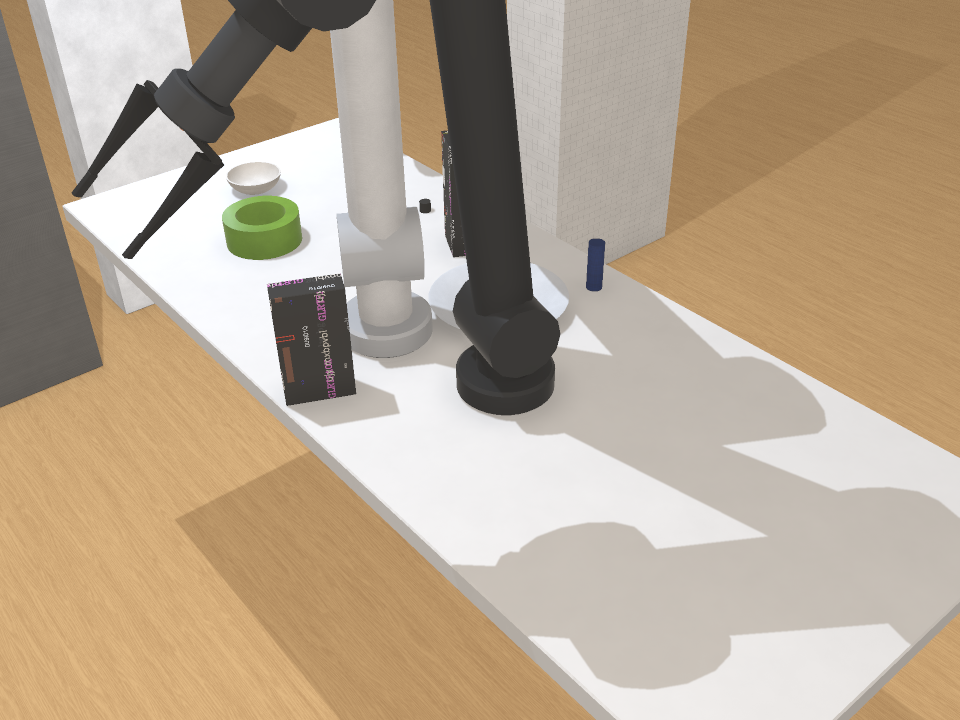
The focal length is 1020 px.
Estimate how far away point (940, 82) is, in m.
4.113
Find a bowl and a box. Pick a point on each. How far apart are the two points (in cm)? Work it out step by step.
Bowl: at (253, 177), depth ≈ 174.1 cm
Box: at (312, 338), depth ≈ 120.4 cm
Difference in the image plane ≈ 34.3 cm
Depth difference = 174.1 − 120.4 = 53.7 cm
Total distance = √(difference in the image plane² + depth difference²) = √(34.3² + 53.7²) = 63.7 cm
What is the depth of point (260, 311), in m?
1.422
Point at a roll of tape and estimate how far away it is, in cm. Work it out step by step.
Pixel: (262, 236)
Opposite edges: (224, 232), (299, 222)
Apparent size = √((299 − 224)² + (232 − 222)²) = 76 px
Physical size ≈ 11.3 cm
Depth = focal length × physical size ÷ apparent size = 1020 × 11.3 ÷ 76 = 151.7 cm
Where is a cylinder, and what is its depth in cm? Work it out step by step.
Pixel: (595, 264)
Opposite edges: (593, 291), (597, 238)
Apparent size = √((597 − 593)² + (291 − 238)²) = 53 px
Physical size ≈ 7.8 cm
Depth = focal length × physical size ÷ apparent size = 1020 × 7.8 ÷ 53 = 150.1 cm
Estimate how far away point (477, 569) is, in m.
1.036
